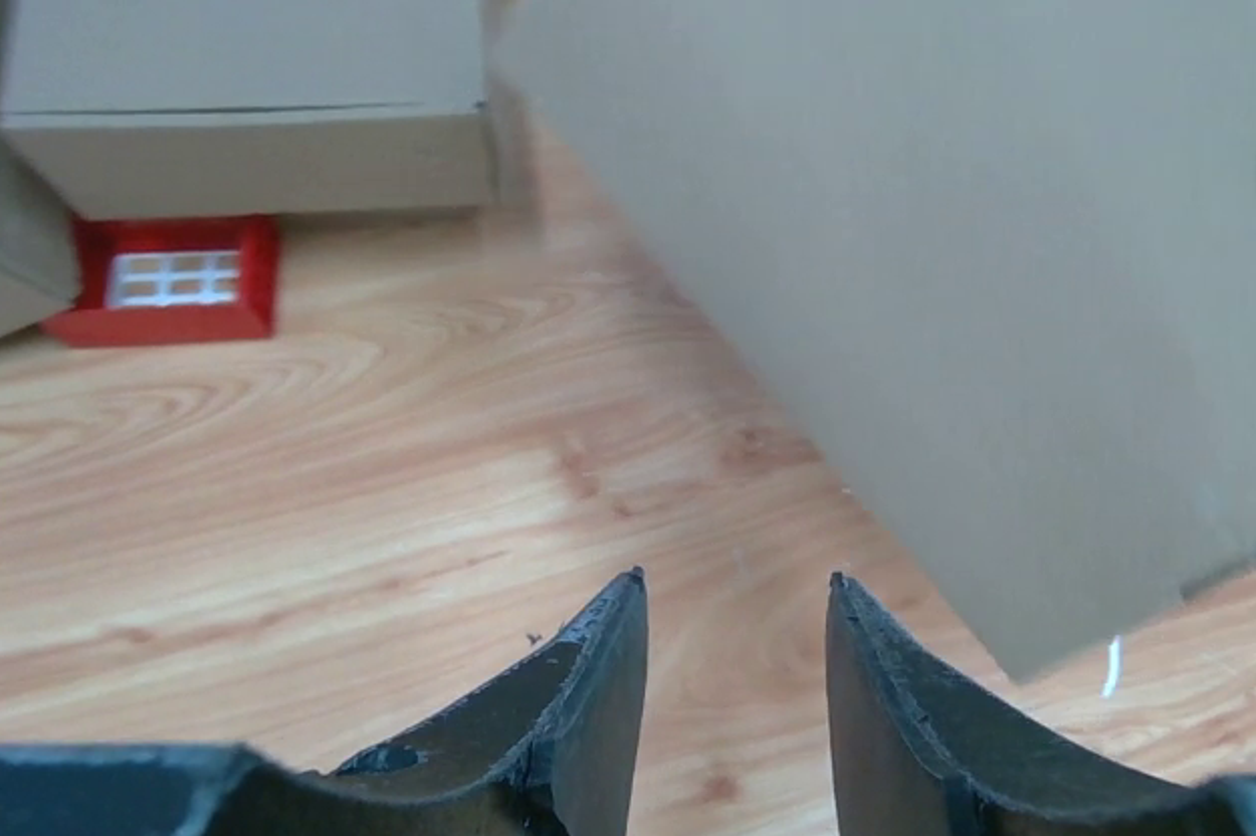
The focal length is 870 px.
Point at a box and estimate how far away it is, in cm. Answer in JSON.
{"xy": [193, 109], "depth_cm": 34.2}
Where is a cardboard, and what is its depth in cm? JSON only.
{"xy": [1116, 350], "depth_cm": 23.4}
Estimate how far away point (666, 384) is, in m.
0.464
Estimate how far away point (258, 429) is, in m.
0.428
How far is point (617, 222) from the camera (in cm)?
49.6
